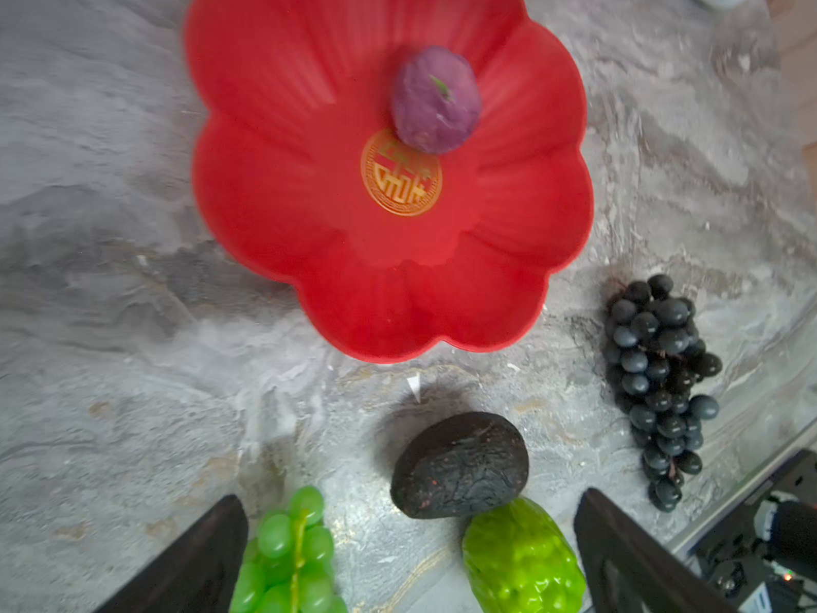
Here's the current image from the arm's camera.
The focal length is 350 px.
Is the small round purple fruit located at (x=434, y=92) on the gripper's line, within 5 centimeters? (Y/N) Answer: N
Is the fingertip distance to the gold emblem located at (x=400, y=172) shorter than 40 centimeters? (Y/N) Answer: Y
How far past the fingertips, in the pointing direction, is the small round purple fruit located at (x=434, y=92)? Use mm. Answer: Looks like 169 millimeters.
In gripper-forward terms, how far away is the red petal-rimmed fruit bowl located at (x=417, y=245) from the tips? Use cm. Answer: Around 17.9 centimeters forward.
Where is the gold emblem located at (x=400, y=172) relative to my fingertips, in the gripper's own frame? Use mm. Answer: You'd move 7 millimeters left, 59 millimeters up and 200 millimeters forward.
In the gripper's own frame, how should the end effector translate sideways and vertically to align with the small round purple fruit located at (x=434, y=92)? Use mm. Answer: Go 14 millimeters right and 103 millimeters up.
